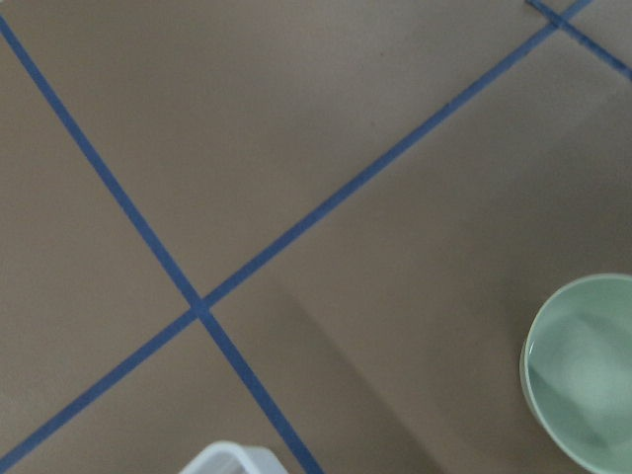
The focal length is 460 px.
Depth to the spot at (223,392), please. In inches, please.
13.8 in.
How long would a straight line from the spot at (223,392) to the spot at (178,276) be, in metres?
0.101 m.
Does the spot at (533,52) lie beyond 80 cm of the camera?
No.
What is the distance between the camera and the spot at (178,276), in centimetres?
38.0 cm.
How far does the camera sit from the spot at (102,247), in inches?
15.6 in.
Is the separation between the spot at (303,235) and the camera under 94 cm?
Yes.
